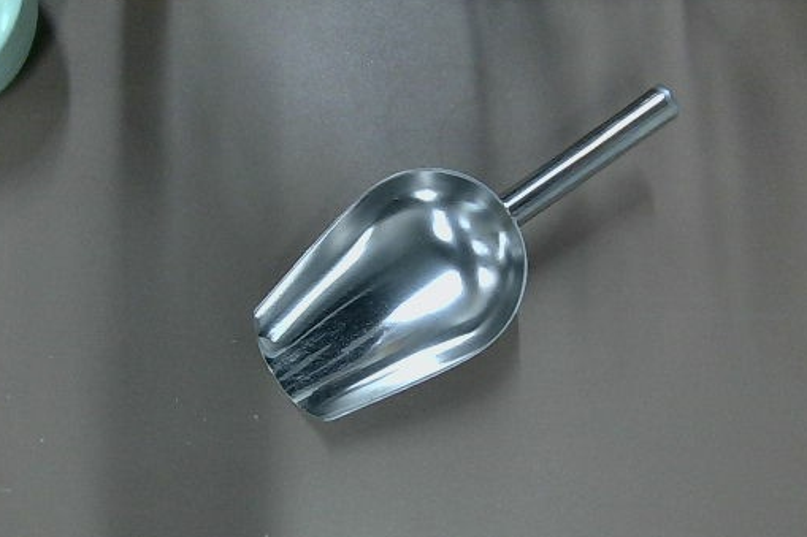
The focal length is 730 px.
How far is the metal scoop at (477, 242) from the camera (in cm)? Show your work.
Physical span: about 8.0 cm
Edge pixels: (414, 170), (523, 294)
Span in the image = sqrt((523 - 414)^2 + (294 - 170)^2) = 165 px
Depth = focal length * physical span / span in the image = 730 * 8.0 / 165 = 35.4 cm
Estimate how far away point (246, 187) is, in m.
0.397
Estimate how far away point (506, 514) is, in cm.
38.3
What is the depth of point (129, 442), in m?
0.387
